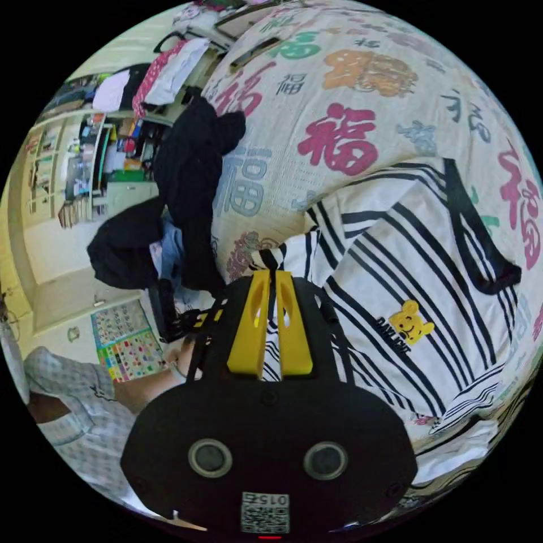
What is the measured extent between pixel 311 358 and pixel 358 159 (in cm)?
26.8

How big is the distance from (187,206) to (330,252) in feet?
1.186

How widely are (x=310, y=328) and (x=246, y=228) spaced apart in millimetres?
314

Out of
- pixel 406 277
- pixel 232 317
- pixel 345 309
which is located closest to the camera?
pixel 232 317

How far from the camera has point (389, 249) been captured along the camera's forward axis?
182 mm

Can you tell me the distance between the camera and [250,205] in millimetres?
328

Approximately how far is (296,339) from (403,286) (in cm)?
20.8

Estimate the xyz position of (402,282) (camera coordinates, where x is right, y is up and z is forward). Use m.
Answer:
(0.183, -0.009, 0.181)

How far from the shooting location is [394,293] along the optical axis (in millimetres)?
191

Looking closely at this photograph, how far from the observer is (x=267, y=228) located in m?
0.317

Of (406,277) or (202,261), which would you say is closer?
(406,277)

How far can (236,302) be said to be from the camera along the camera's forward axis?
3.52 inches

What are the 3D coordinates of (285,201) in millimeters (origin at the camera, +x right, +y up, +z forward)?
(24, 141, 281)

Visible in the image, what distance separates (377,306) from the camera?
0.691 feet

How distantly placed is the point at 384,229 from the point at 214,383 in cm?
24.1

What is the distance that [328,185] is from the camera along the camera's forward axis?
0.221 metres

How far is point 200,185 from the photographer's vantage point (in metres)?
0.333

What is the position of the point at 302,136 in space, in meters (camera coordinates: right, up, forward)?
(0.054, 0.251, 0.218)

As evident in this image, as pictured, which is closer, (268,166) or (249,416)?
(249,416)

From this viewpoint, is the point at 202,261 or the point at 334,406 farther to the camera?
the point at 202,261

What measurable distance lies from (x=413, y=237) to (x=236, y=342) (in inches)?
9.30

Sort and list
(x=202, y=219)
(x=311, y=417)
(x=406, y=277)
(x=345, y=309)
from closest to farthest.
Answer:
(x=311, y=417) < (x=406, y=277) < (x=345, y=309) < (x=202, y=219)

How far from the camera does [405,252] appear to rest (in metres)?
0.169
